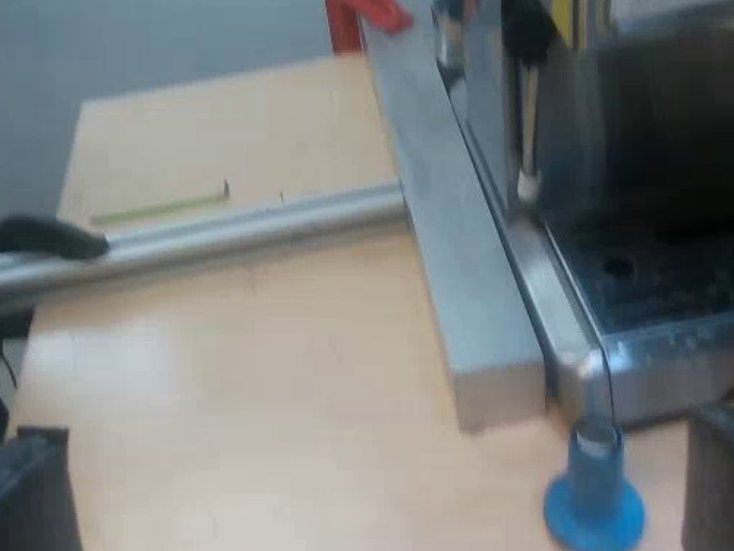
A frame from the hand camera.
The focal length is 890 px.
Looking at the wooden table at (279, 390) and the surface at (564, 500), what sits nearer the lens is the surface at (564, 500).
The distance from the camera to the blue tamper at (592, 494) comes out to 43.1 centimeters.
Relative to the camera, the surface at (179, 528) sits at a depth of 49.5 centimeters.
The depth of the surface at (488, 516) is 47.7 centimeters.
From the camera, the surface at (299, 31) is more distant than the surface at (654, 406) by 83.1 centimeters.
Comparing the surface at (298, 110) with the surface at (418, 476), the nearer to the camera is the surface at (418, 476).
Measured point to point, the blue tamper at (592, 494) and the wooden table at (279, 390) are 21.0 centimeters apart.
